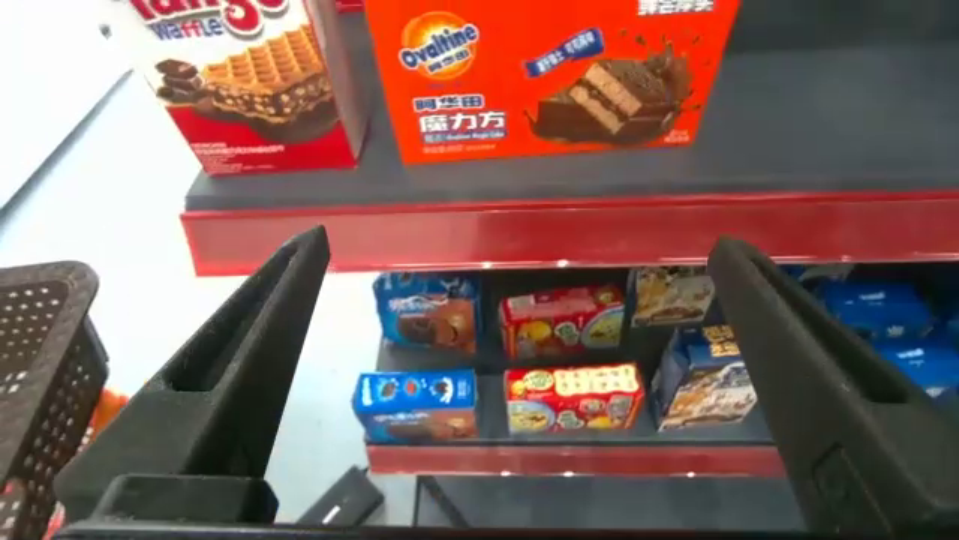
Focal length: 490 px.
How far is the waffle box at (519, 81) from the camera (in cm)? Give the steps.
Real size ≈ 16.5 cm
Opposite edges: (384, 81), (712, 81)
Apparent size = 712 − 384 = 328 px
Distance = focal length × real size ÷ apparent size = 490 × 16.5 ÷ 328 = 24.6 cm
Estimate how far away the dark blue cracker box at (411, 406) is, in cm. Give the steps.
Real size ≈ 13.1 cm
Opposite edges: (354, 408), (475, 405)
Apparent size = √((475 − 354)² + (408 − 405)²) = 121 px
Distance = focal length × real size ÷ apparent size = 490 × 13.1 ÷ 121 = 53.0 cm
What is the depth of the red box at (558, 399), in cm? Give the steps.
Real size ≈ 14.3 cm
Opposite edges: (507, 402), (643, 395)
Apparent size = √((643 − 507)² + (402 − 395)²) = 136 px
Distance = focal length × real size ÷ apparent size = 490 × 14.3 ÷ 136 = 51.5 cm
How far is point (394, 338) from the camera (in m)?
0.656
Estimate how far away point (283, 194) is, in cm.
27.2
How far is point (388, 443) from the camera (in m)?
0.567
